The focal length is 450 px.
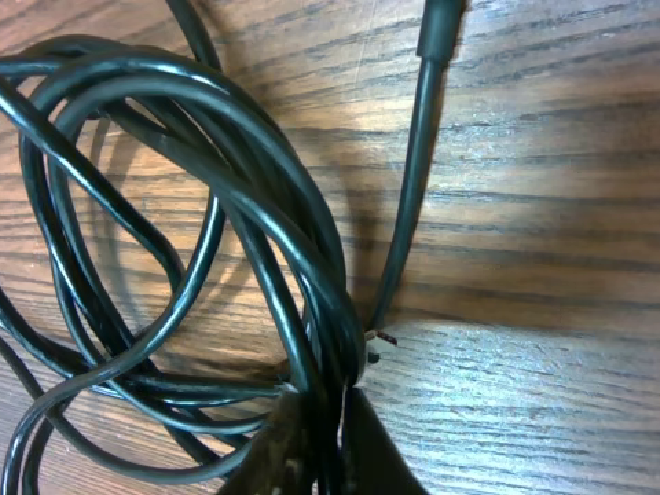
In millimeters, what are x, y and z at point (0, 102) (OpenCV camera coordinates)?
(-60, -26, 81)

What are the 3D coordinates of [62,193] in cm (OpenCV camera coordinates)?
(-7.5, -1.5, 12.6)

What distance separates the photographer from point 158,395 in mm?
136

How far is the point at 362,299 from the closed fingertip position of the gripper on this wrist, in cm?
3.0

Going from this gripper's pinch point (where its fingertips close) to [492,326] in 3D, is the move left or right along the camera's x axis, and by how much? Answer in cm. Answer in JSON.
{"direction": "right", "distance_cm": 3.7}

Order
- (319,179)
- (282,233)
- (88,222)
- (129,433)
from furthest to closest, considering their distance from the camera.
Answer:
(129,433) > (88,222) > (319,179) > (282,233)

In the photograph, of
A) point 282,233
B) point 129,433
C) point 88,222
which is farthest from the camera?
point 129,433

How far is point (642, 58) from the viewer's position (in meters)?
0.077

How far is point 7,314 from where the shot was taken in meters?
0.131

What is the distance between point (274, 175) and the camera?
91 millimetres

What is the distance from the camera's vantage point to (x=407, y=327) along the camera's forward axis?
113 millimetres

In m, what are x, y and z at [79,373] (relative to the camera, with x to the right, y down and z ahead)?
(-0.082, 0.041, 0.146)

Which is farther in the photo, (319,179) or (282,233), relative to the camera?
(319,179)

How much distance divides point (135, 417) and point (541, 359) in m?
0.150

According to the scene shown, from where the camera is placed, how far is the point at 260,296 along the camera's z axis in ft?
0.423

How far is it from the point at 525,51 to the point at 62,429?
0.604ft

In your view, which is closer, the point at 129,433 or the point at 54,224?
the point at 54,224

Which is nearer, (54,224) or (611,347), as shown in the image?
(611,347)

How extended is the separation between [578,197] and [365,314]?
0.056 metres

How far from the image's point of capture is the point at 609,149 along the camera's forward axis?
0.272 feet

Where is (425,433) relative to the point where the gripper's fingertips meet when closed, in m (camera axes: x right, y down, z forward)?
(0.025, 0.016, 0.026)

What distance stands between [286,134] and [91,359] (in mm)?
98

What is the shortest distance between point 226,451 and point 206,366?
1.21 inches

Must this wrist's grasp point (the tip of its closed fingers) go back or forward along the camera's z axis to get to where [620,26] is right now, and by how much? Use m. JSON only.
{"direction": "back", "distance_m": 0.018}

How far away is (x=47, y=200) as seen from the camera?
126 mm

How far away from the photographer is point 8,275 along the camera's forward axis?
18.0 centimetres

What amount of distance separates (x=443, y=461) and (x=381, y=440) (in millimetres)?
63
